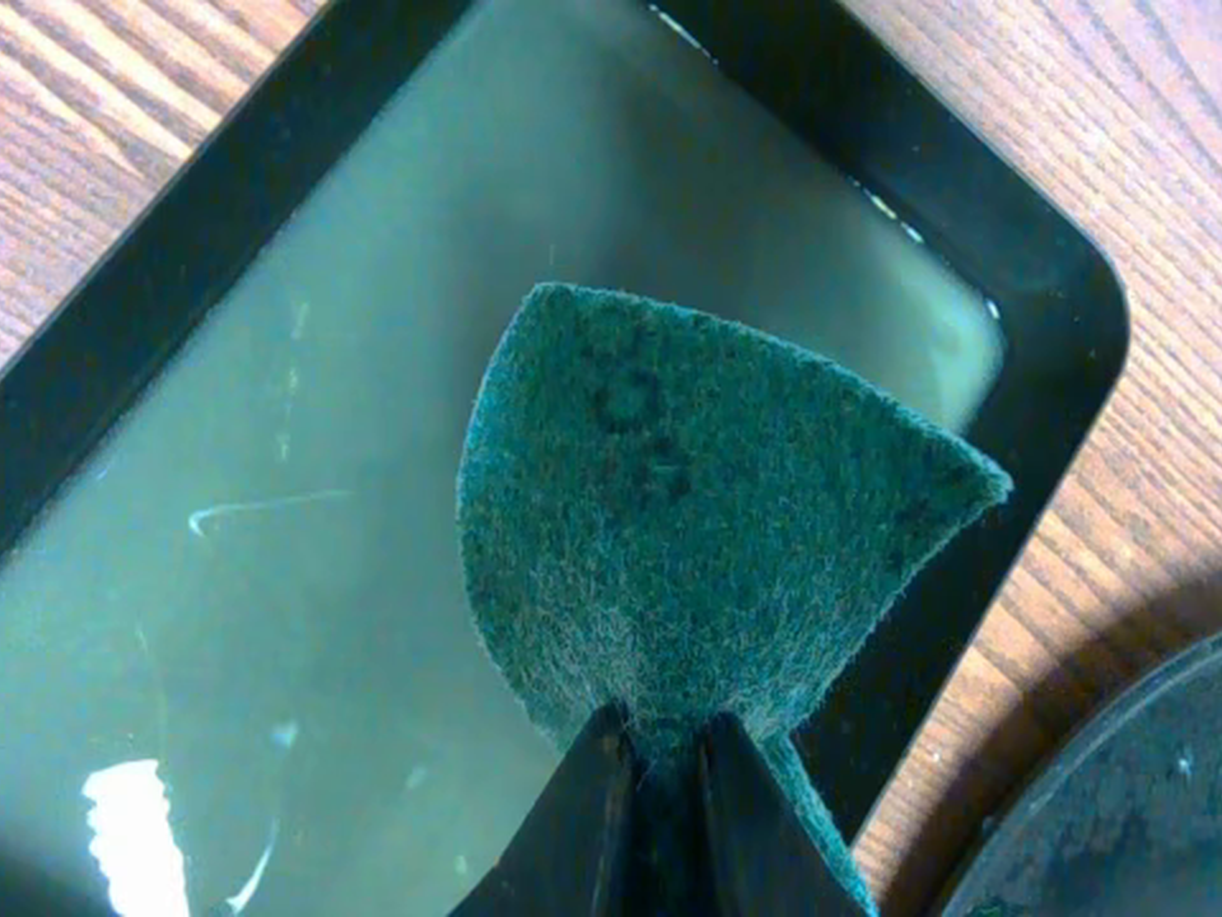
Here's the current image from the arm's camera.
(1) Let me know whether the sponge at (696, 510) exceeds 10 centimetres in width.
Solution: no
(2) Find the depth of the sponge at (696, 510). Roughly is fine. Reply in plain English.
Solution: About 9 centimetres.
